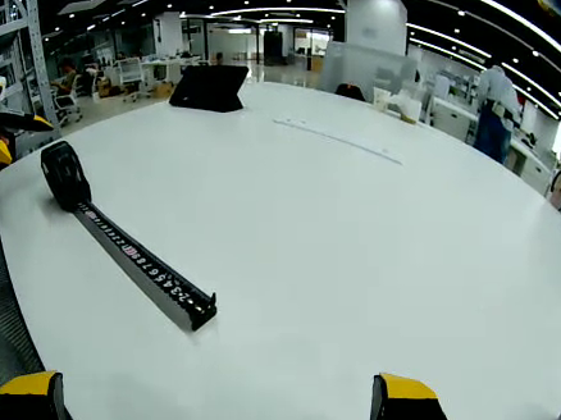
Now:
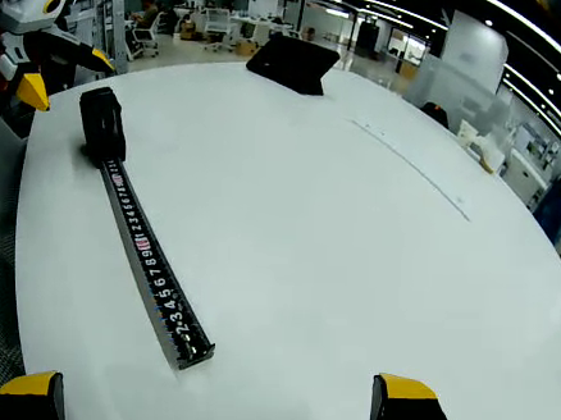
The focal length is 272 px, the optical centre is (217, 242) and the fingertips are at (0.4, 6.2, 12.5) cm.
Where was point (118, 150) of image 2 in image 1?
[83, 193]
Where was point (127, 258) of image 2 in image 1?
[119, 267]
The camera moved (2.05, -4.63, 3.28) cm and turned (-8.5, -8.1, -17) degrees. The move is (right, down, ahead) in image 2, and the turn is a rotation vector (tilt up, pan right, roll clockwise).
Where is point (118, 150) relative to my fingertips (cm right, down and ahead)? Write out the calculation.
Match in image 1: (83, 193)
Lens distortion: too large to triangulate
Estimated depth ≈ 29.0 cm
Right of the camera ≈ -11.6 cm
Down from the camera ≈ -10.8 cm
Offset = (right, down, depth) − fingertips = (-11.6, -10.8, 29.0) − (0.4, 6.2, 12.5) = (-12.0, -17.0, 16.5) cm
Is that point where the fingertips would close? no
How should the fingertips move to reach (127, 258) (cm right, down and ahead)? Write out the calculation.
Match in image 1: (119, 267)
Lens distortion: small
With the camera's turn undone = (119, 267) rotated by (8.5, 8.1, 17) degrees = (163, 204)
Disparity in y = 204 − 258 = -54 px
Pixels from centre = 204 − 242 = -38 px
Depth = (focal length × move down − pixels from centre × move ahead) / disparity = (272 × (-4.63) − (-38) × 3.28) / (-54) = (-1259.36 − (-124.64)) / (-54) = -1134.72 / (-54) = 21.0 cm
Right of the camera ≈ -7.3 cm
Down from the camera ≈ 1.3 cm
Offset = (right, down, depth) − fingertips = (-7.3, 1.3, 21.0) − (0.4, 6.2, 12.5) = (-7.7, -4.9, 8.5) cm
Is that point where the fingertips would close? no
